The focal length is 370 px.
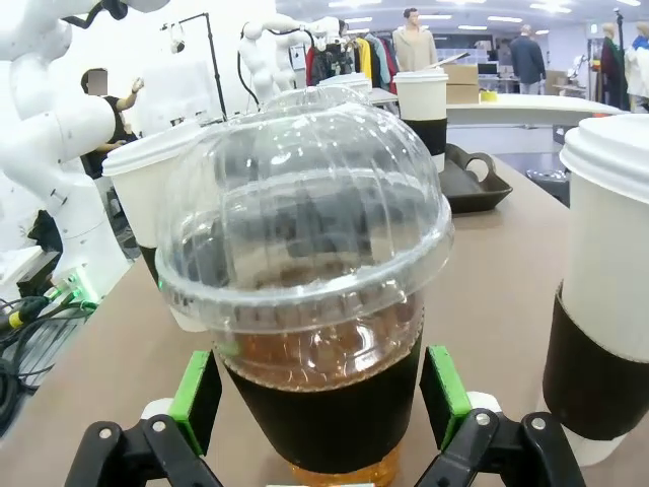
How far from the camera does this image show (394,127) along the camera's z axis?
0.089 metres

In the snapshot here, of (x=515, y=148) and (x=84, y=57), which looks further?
(x=515, y=148)

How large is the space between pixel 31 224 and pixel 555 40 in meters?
7.297

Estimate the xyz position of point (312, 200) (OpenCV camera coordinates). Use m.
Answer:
(-0.003, -0.011, 0.078)

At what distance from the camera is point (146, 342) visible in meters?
0.300

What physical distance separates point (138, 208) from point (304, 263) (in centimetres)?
20.9

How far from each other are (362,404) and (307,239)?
0.177ft

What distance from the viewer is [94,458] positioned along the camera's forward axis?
0.229 feet

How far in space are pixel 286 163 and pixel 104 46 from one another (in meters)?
3.946

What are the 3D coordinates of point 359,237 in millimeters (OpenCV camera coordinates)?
(7, -3, 78)

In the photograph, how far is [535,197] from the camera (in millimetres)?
459

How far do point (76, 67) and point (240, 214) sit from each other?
11.875 feet

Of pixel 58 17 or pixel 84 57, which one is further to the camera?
pixel 84 57

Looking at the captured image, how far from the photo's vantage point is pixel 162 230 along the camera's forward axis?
0.095 m

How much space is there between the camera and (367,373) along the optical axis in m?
0.094

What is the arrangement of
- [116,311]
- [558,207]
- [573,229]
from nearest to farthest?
[573,229] → [116,311] → [558,207]

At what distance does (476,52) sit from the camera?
4828 mm

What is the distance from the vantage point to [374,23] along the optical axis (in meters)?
4.522

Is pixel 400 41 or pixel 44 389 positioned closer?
pixel 44 389

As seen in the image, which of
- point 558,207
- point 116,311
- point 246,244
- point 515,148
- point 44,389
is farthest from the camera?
point 515,148

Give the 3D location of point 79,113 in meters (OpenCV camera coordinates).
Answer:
(-0.451, -0.257, 0.532)

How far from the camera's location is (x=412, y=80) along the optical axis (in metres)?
0.499

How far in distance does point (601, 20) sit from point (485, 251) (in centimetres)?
613.8
